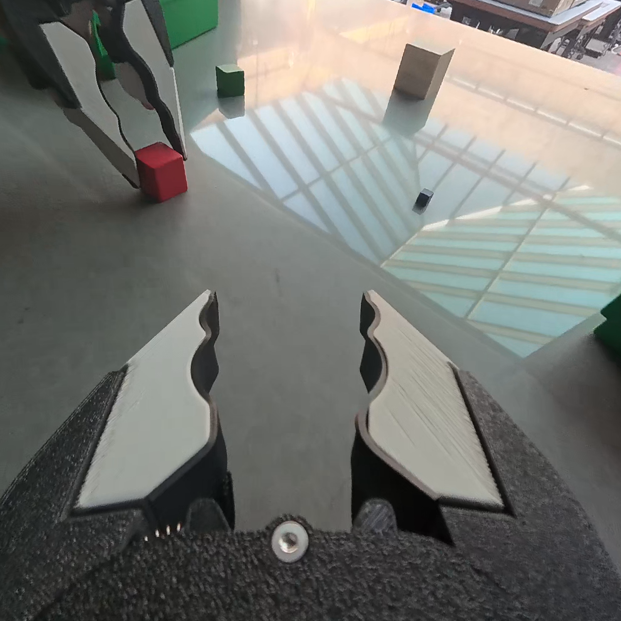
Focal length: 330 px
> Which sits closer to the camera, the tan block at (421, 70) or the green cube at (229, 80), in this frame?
green cube
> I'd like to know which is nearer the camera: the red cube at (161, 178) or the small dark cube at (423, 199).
red cube
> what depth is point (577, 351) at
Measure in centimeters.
24.2
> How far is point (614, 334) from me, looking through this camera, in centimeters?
23.8
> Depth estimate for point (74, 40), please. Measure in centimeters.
20.5
